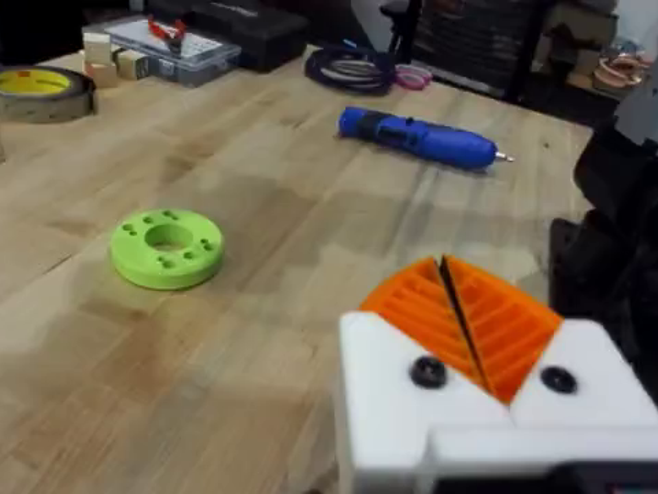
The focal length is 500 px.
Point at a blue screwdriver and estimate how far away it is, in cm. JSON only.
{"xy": [453, 146], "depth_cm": 62.5}
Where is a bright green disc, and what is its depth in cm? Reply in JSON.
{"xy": [166, 240], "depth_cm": 42.3}
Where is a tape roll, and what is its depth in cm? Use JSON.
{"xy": [36, 93], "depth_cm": 57.8}
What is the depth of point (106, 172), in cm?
50.2
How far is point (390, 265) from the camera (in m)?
0.462
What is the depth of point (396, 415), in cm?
10.1
